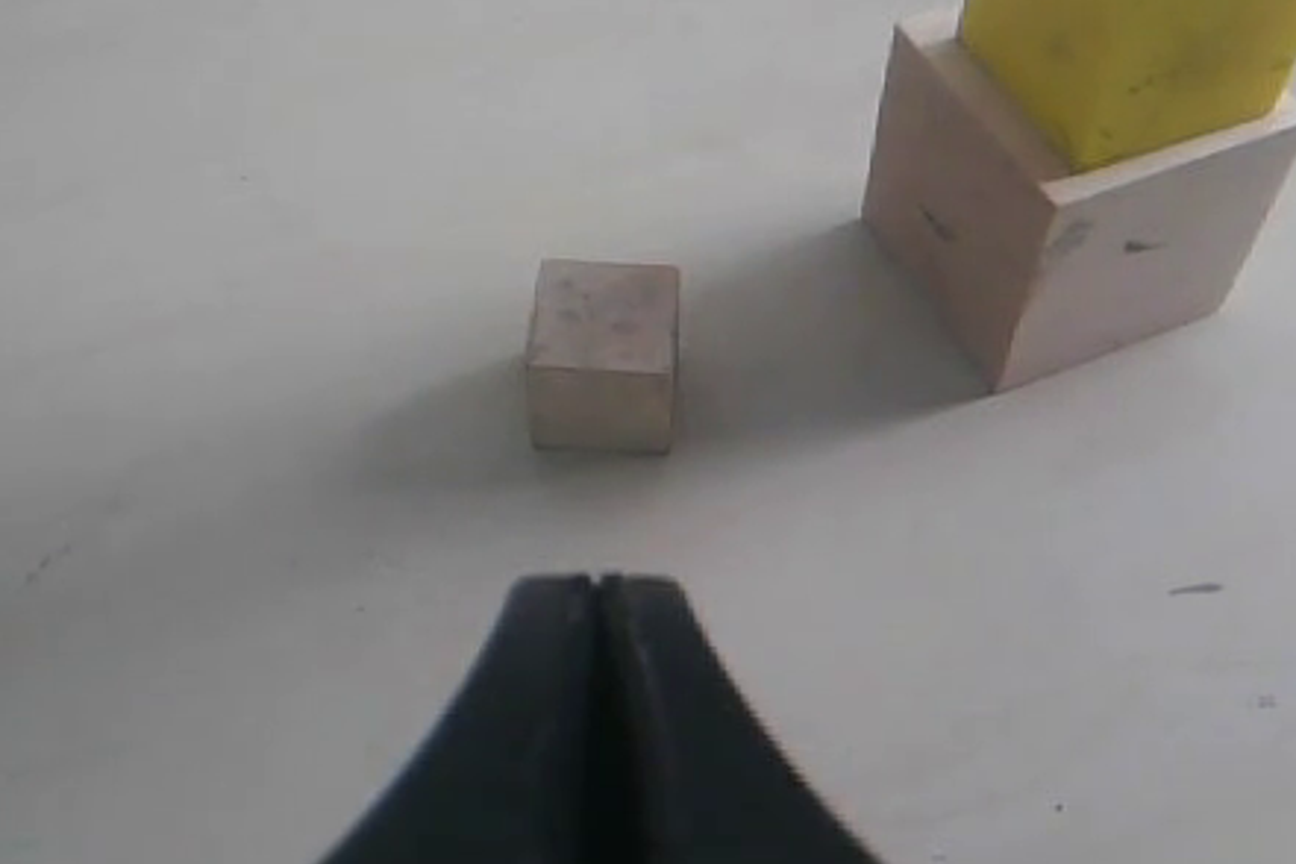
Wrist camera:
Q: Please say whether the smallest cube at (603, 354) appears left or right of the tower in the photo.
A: left
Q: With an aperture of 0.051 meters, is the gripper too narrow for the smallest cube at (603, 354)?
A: no
